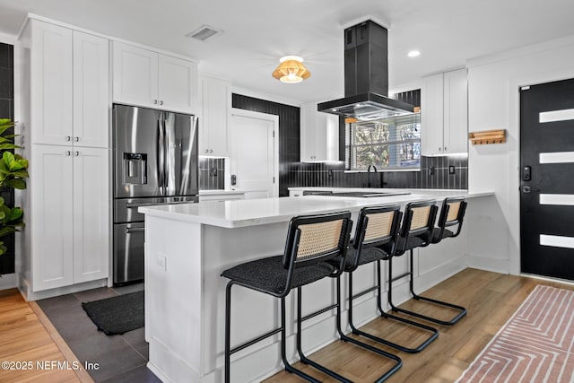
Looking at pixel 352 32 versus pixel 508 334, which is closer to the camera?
pixel 508 334

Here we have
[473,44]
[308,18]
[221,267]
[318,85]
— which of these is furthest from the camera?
[318,85]

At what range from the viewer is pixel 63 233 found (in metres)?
3.22

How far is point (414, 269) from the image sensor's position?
10.6ft

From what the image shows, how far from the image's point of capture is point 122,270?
3545mm

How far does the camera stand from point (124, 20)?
3.16m

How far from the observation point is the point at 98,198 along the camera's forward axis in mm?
3428

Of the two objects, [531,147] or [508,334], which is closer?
[508,334]

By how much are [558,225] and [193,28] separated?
4.17m

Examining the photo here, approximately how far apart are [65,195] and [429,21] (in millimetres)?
3643

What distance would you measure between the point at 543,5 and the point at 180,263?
136 inches

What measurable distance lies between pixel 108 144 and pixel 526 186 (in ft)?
14.5

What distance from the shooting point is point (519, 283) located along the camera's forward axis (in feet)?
11.9

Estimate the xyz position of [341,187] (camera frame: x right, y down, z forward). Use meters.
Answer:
(0.95, -0.08, 6.20)

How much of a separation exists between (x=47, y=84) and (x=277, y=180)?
3743mm

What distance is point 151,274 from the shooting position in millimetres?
2074

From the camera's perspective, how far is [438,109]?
4.66 m

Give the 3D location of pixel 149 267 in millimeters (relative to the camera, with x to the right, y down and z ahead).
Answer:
(-809, 448, 2084)

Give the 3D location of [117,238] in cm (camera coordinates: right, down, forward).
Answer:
(-169, 46, 352)

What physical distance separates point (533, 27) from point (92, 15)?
13.2 feet

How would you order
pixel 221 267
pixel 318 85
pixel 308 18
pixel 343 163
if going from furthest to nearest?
pixel 343 163, pixel 318 85, pixel 308 18, pixel 221 267

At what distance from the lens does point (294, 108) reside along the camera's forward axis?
652 centimetres

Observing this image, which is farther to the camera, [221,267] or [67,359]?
[67,359]
